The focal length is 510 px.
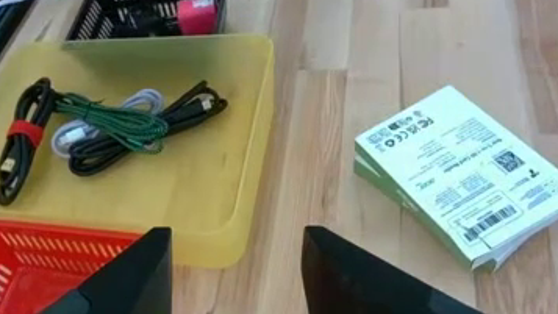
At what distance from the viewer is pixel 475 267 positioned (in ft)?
1.147

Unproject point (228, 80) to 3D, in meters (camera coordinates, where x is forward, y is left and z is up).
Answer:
(0.452, 0.046, 0.068)

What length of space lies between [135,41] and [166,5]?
120mm

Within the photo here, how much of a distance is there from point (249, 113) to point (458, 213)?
7.65 inches

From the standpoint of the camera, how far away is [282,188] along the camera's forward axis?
40.3cm

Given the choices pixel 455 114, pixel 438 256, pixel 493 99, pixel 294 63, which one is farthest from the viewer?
pixel 294 63

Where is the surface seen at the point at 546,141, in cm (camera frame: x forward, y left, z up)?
(40.4, -19.2, 1.1)

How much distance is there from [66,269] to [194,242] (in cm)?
11.4

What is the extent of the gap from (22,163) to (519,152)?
0.377m

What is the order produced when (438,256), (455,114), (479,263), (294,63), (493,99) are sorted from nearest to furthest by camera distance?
(479,263)
(438,256)
(455,114)
(493,99)
(294,63)

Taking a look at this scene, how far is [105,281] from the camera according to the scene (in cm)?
7.5

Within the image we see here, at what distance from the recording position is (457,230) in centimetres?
33.1

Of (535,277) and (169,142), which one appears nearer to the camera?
(535,277)

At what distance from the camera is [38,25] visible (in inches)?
23.03

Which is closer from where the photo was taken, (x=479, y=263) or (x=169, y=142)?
(x=479, y=263)

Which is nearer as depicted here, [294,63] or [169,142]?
[169,142]

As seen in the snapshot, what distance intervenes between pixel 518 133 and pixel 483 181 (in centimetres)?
8.5

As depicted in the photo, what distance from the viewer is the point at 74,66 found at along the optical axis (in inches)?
18.23

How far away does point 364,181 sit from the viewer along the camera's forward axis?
399 millimetres

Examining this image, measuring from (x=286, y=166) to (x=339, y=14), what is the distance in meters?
0.191

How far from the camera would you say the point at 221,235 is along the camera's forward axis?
328 mm

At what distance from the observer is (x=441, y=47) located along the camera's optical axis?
1.562 feet

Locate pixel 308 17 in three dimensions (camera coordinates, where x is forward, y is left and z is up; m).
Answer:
(0.525, -0.027, 0.141)
